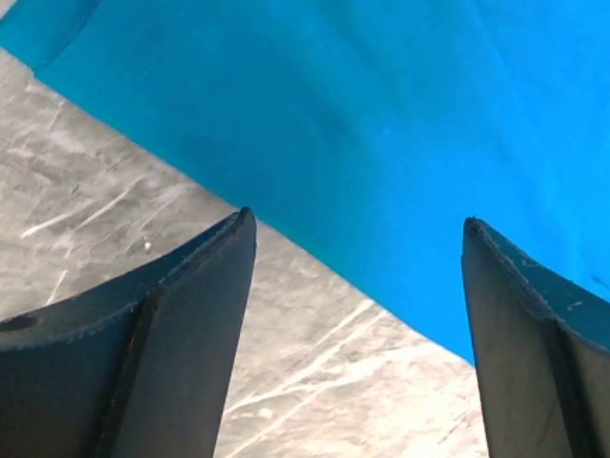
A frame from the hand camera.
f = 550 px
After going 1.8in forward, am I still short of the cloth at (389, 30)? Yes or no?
Yes
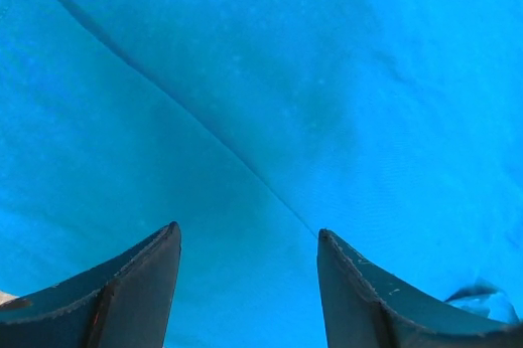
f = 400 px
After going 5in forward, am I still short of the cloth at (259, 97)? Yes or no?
No
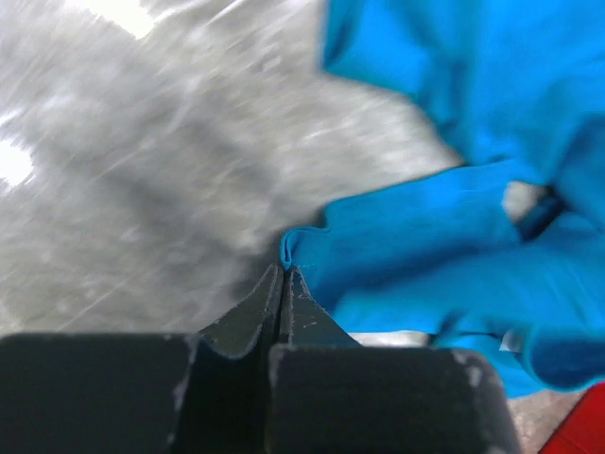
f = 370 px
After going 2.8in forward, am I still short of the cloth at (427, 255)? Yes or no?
No
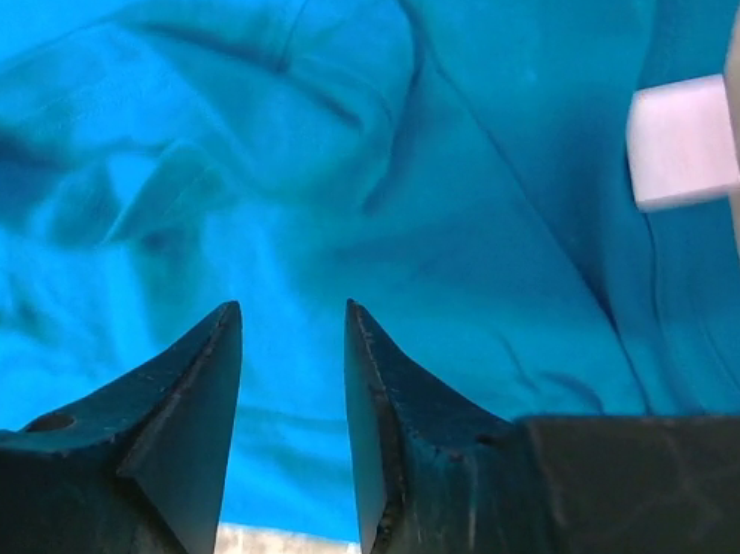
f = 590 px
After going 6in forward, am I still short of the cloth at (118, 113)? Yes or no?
No
